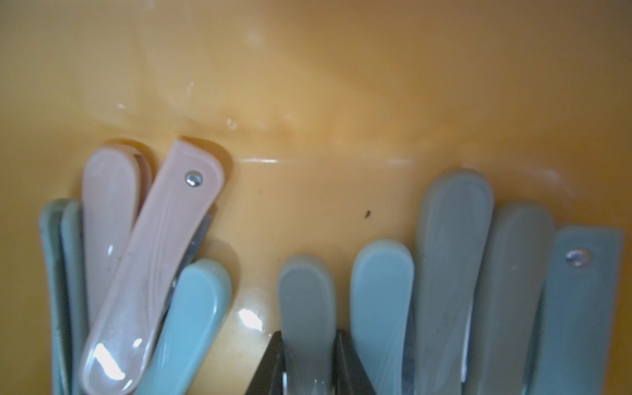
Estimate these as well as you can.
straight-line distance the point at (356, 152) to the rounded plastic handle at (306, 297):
2 inches.
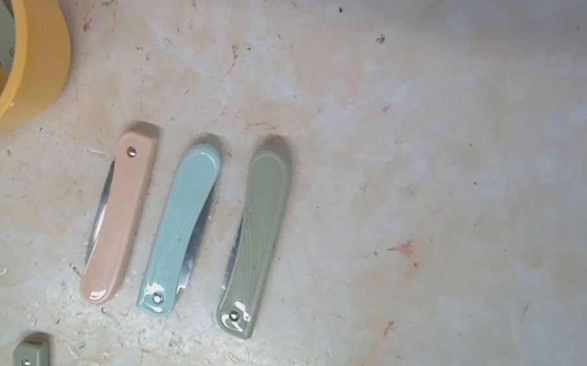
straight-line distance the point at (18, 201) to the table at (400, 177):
9 inches.
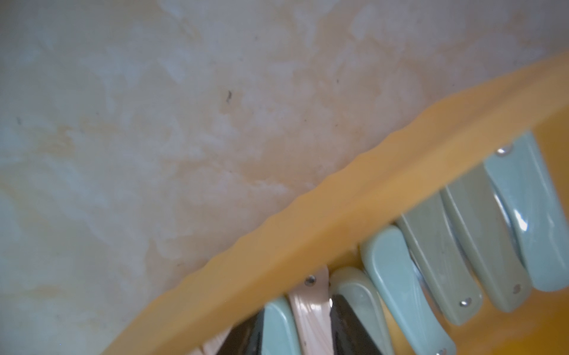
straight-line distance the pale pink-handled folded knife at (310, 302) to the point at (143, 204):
3 inches.
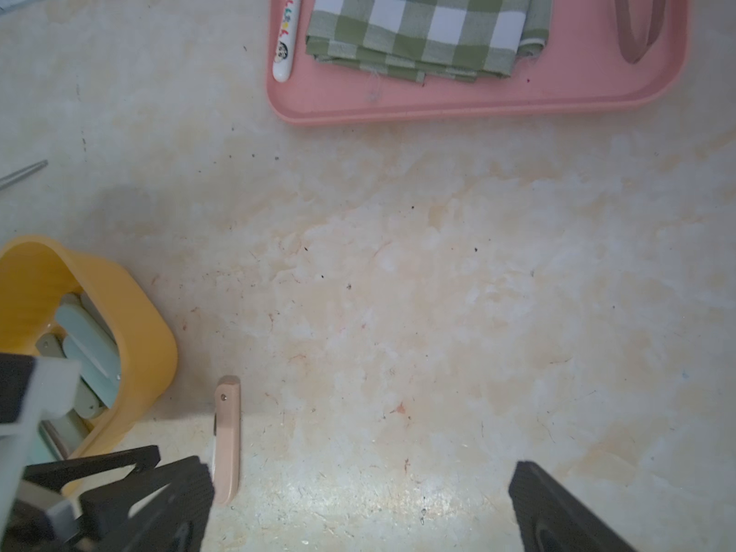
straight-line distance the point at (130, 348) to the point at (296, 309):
5 inches.
